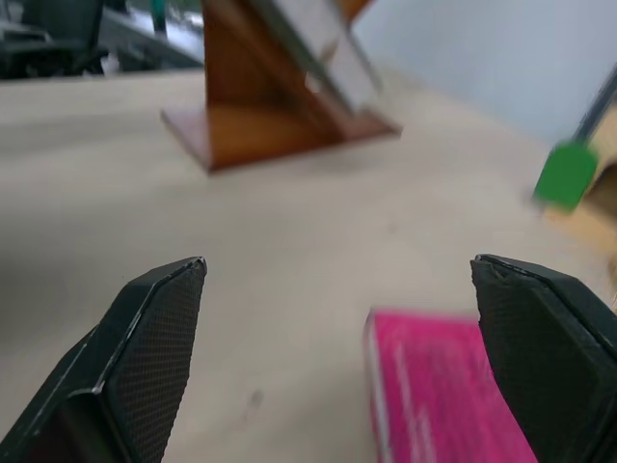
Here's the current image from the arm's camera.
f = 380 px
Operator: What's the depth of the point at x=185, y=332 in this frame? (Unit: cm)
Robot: 8.6
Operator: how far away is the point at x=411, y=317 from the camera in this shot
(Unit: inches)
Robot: 9.7
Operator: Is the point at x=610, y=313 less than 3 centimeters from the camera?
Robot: No
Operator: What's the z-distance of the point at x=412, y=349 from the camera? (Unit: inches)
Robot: 9.0
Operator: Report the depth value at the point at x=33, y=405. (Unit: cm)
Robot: 5.6
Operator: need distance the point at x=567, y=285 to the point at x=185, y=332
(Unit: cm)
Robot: 8.0
